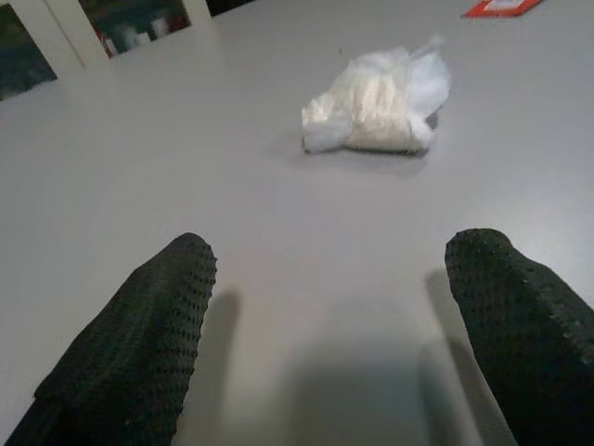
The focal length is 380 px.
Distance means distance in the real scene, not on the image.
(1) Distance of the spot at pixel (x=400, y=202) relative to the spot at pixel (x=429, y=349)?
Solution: 71 millimetres
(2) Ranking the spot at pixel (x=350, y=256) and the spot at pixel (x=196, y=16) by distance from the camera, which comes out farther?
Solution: the spot at pixel (x=196, y=16)
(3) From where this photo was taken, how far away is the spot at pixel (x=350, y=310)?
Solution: 124 millimetres
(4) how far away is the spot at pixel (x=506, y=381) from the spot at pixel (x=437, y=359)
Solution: 34 millimetres
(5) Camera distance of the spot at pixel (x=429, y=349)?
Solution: 108 millimetres
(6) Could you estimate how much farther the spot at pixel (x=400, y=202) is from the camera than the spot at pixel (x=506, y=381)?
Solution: 89 millimetres
